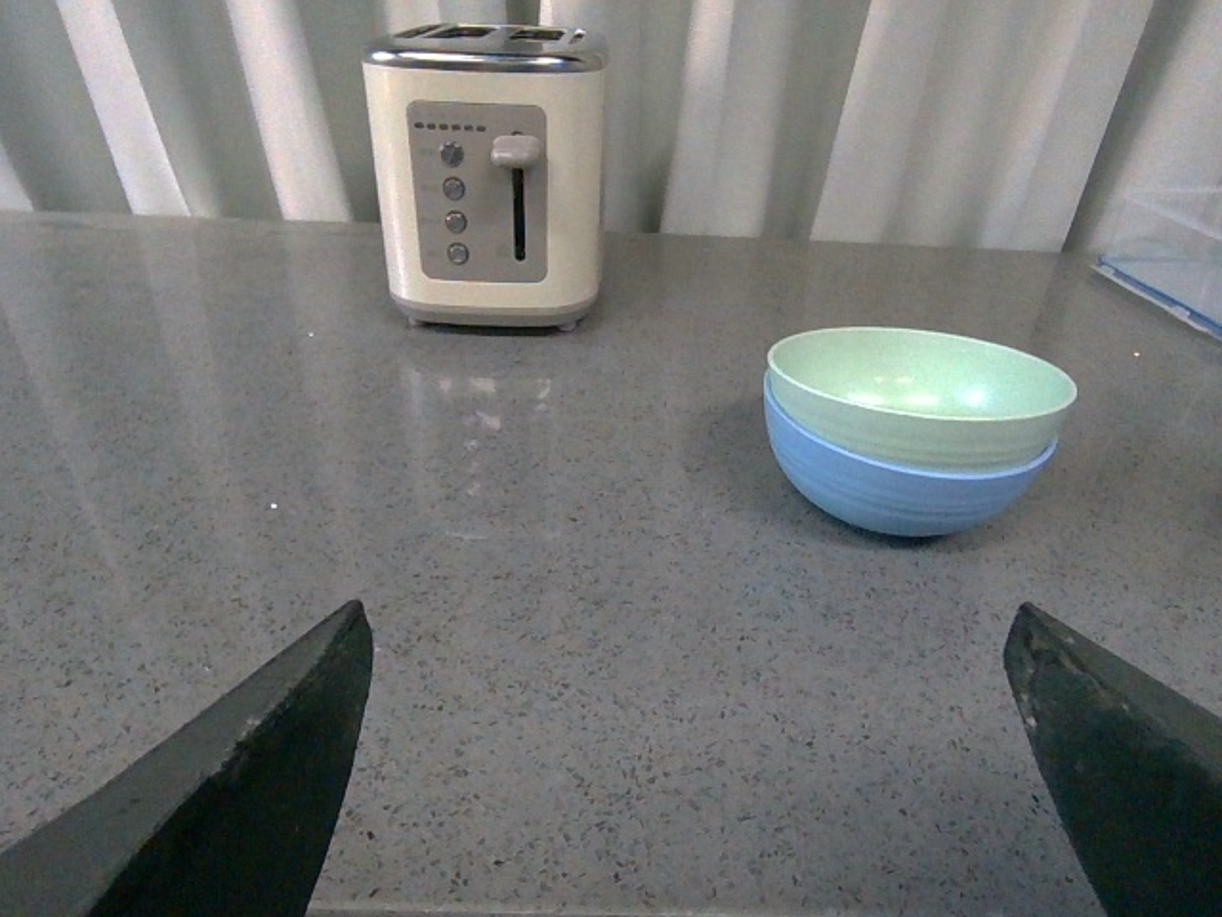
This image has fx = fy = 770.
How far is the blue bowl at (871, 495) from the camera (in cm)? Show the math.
Actual size ≈ 10.7 cm
Edges: (770, 442), (1014, 498)
Apparent size = √((1014 - 770)² + (498 - 442)²) = 250 px
Depth = focal length × actual size / apparent size = 770 × 10.7 / 250 = 33.0 cm
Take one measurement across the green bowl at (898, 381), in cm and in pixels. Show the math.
Actual size ≈ 11.7 cm
Edges: (772, 380), (1064, 417)
Apparent size = √((1064 - 772)² + (417 - 380)²) = 294 px
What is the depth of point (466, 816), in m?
0.234
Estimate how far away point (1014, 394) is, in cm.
37.2
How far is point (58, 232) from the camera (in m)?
0.733
